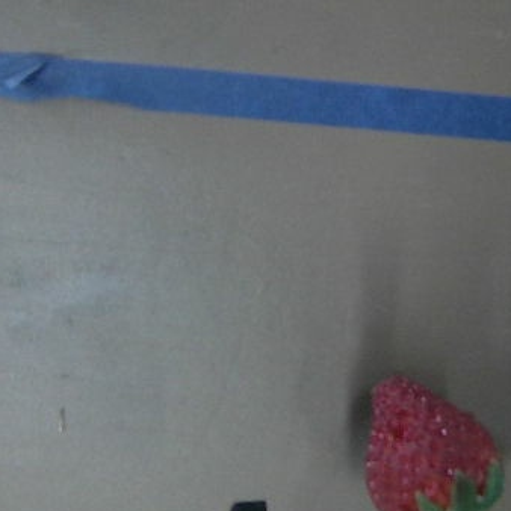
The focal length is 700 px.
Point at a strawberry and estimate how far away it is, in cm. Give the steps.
Location: (436, 473)
Opposite edges: (366, 479), (478, 423)
Apparent size = sqrt((478 - 366)^2 + (479 - 423)^2) = 125 px
Real size: about 2.9 cm
Distance from the camera = focal length * real size / apparent size = 700 * 2.9 / 125 = 16.2 cm
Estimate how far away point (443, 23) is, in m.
0.156
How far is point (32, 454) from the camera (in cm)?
18.2
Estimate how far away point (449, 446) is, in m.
0.155
